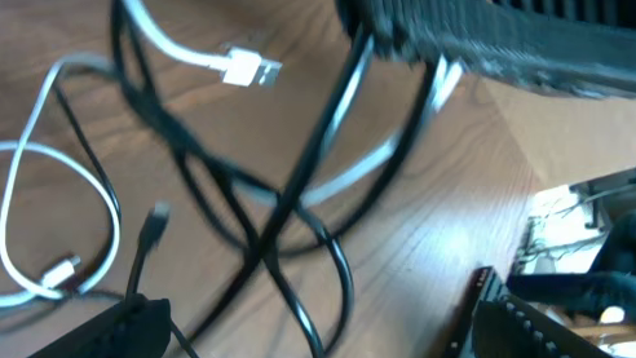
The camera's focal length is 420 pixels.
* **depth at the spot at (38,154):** 29.1 centimeters
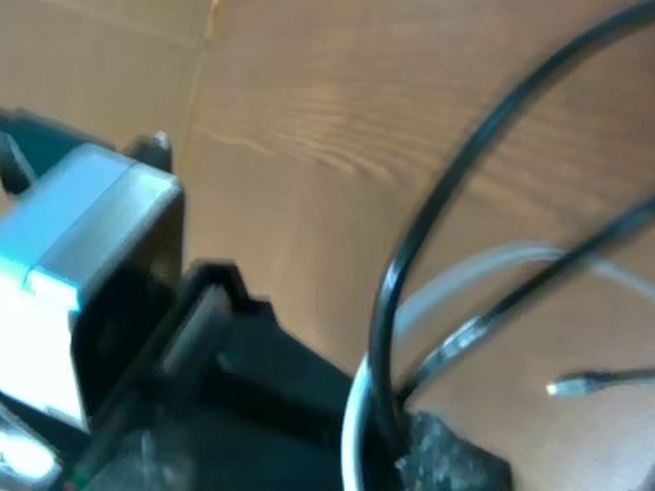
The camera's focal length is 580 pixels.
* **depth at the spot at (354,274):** 54.8 centimeters
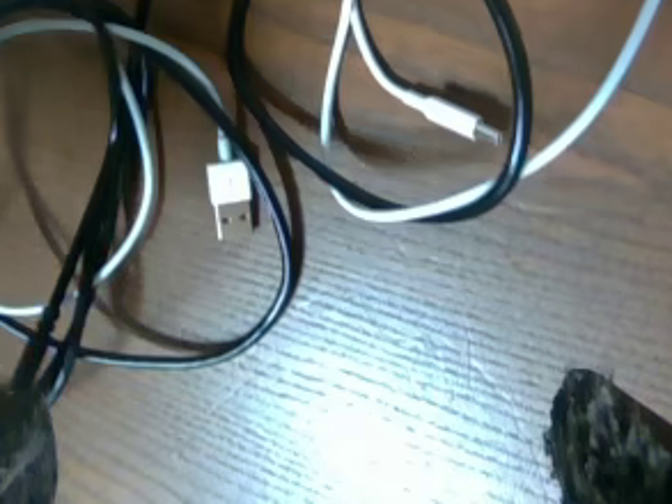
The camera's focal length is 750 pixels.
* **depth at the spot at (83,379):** 29.3 centimeters
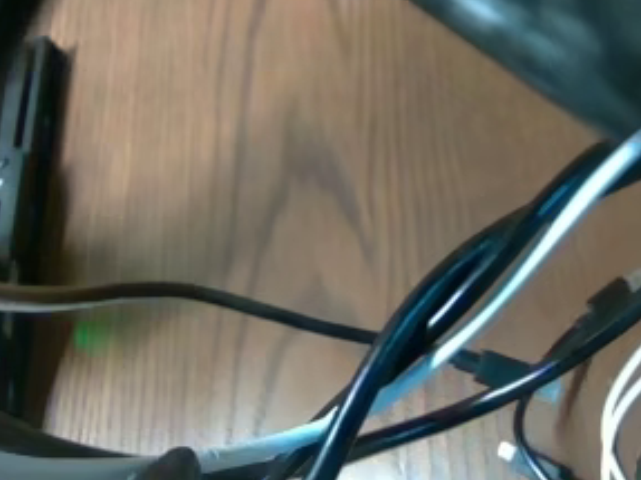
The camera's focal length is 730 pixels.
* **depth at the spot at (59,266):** 45.1 centimeters
